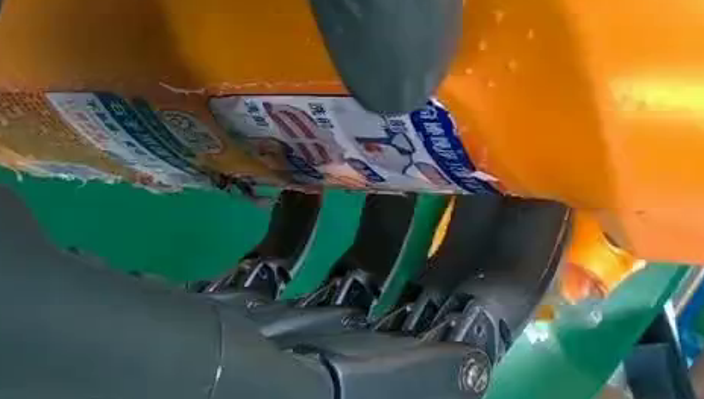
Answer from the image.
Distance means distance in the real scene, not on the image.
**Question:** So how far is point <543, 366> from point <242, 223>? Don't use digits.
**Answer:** Thirty-eight centimetres

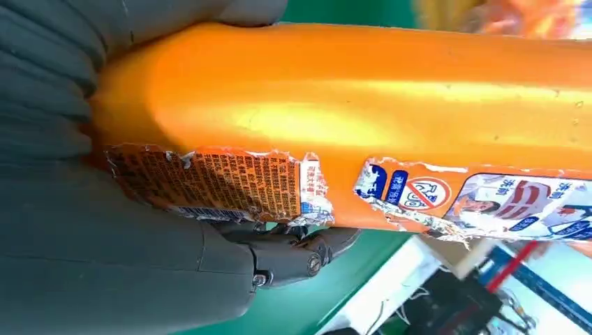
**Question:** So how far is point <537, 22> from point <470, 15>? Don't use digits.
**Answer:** Seven centimetres

